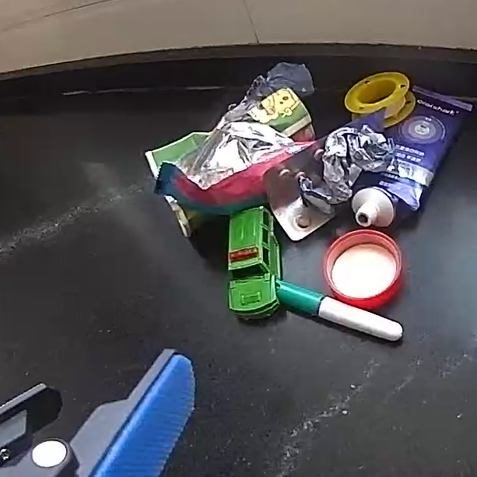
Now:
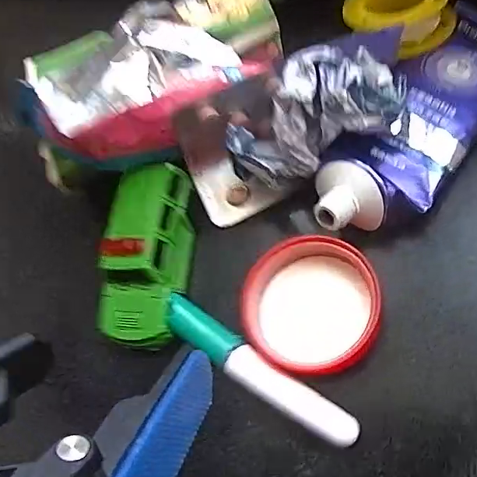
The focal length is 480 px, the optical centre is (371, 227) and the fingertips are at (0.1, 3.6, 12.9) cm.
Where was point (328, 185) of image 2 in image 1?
[360, 202]
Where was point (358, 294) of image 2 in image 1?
[387, 259]
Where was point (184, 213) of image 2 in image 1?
[273, 234]
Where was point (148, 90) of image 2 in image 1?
[243, 163]
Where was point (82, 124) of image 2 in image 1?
[210, 184]
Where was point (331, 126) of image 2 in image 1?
[357, 169]
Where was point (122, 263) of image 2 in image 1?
[246, 263]
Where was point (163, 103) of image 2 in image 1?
[256, 168]
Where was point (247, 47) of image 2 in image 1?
[293, 132]
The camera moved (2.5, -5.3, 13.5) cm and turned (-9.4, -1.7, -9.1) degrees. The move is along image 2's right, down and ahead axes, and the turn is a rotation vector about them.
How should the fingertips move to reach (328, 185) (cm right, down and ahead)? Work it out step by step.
Same point in image 1: (360, 202)
Lens distortion: small
With the camera's turn undone = (360, 202) rotated by (9.4, 1.7, 9.1) degrees = (385, 122)
Shift in y = 122 - 185 = -63 px
Pixels from centre = 122 - 227 = -105 px
Depth = (focal length * move down - pixels from centre * move ahead) / shift = (480 * (-5.3) - (-105) * 13.5) / (-63) = (-2544 - (-1417.5)) / (-63) = -1126.5 / (-63) = 17.9 cm
Right of the camera = (x - centre x) * depth / focal length = (328 - 371) * 17.9 / 480 = -1.6 cm
Down from the camera = (y - centre y) * depth / focal length = (185 - 227) * 17.9 / 480 = -1.6 cm
Offset = (right, down, depth) - fingertips = (-1.6, -1.6, 17.9) - (0.1, 3.6, 12.9) = (-1.7, -5.2, 5.0) cm
Would closing now pinch that exact spot? no
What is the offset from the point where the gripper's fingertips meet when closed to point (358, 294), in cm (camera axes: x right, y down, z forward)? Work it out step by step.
Same point in image 1: (387, 259)
Lens distortion: small
With the camera's turn undone = (387, 259) rotated by (9.4, 1.7, 9.1) degrees = (402, 184)
Shift in y = 184 - 294 = -110 px
Pixels from centre = 184 - 227 = -43 px
Depth = (focal length * move down - pixels from centre * move ahead) / shift = (480 * (-5.3) - (-43) * 13.5) / (-110) = (-2544 - (-580.5)) / (-110) = -1963.5 / (-110) = 17.9 cm
Right of the camera = (x - centre x) * depth / focal length = (358 - 371) * 17.9 / 480 = -0.5 cm
Down from the camera = (y - centre y) * depth / focal length = (294 - 227) * 17.9 / 480 = 2.5 cm
Offset = (right, down, depth) - fingertips = (-0.5, 2.5, 17.9) - (0.1, 3.6, 12.9) = (-0.6, -1.1, 5.0) cm
Would closing now pinch that exact spot? no
